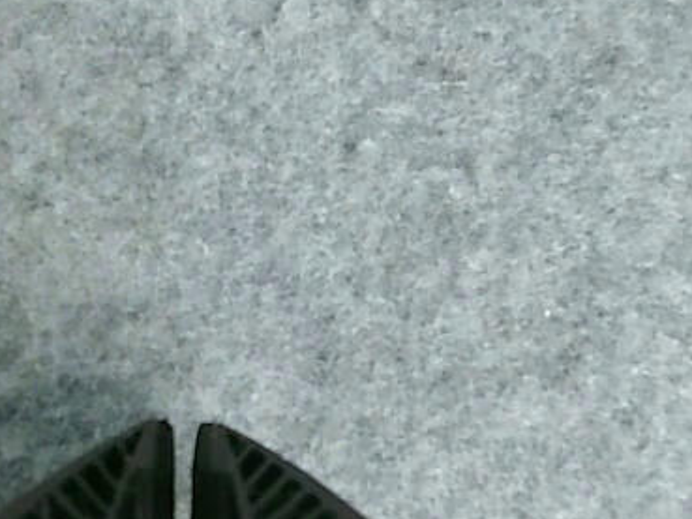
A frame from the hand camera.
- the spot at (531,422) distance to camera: 16.8 cm
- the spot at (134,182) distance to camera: 16.0 cm
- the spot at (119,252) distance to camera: 15.7 cm
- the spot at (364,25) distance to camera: 17.4 cm
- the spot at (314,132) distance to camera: 16.8 cm
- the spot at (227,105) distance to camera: 16.6 cm
